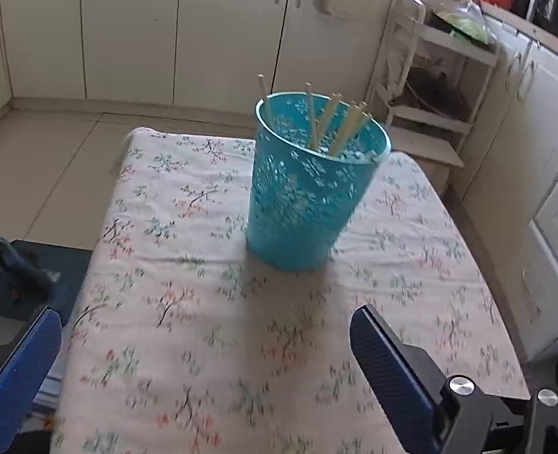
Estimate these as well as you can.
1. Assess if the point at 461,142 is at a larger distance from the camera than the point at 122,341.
yes
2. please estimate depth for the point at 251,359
roughly 0.316 metres
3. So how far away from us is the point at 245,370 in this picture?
roughly 0.307 metres
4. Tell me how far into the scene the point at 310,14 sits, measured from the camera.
roughly 1.111 metres
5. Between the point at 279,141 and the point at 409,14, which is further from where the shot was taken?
the point at 409,14
